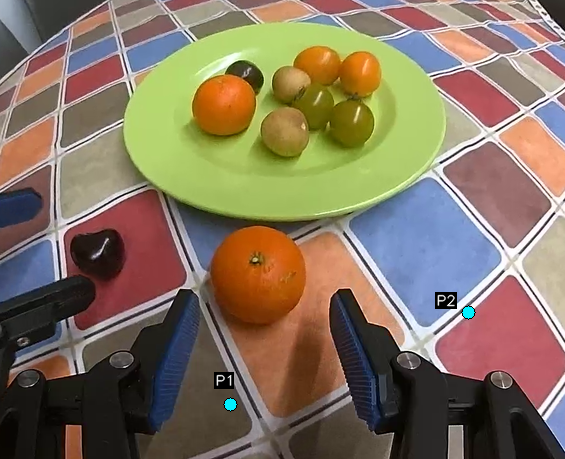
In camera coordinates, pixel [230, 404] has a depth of 12.4 cm.
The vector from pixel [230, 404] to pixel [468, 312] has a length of 11.7 cm.
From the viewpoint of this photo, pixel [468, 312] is 14.0 cm away.
